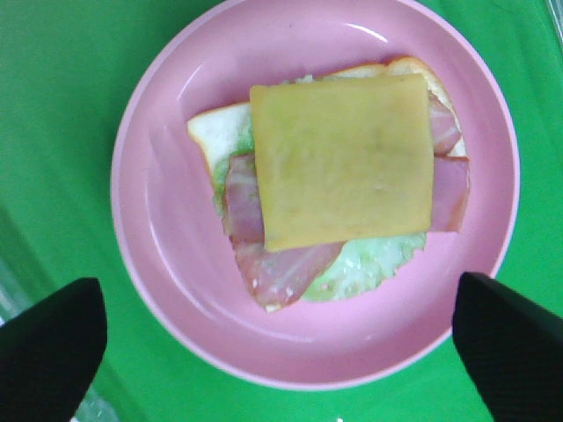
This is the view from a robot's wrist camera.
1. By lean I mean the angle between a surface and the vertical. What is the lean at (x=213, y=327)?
23°
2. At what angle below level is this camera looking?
73°
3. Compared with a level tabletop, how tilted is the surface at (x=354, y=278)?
6°
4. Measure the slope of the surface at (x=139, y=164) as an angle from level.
51°
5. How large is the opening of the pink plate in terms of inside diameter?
7.9 inches
